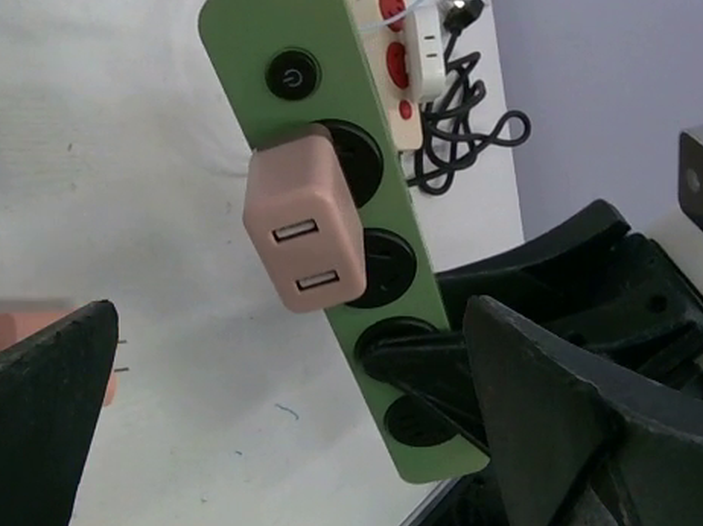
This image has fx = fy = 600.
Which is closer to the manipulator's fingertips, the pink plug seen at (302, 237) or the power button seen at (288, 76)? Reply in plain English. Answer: Nearer: the pink plug
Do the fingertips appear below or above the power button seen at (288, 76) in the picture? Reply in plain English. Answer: The fingertips appear below the power button seen at (288, 76) in the picture.
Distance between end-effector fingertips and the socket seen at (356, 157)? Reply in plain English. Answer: 67 millimeters, roughly.
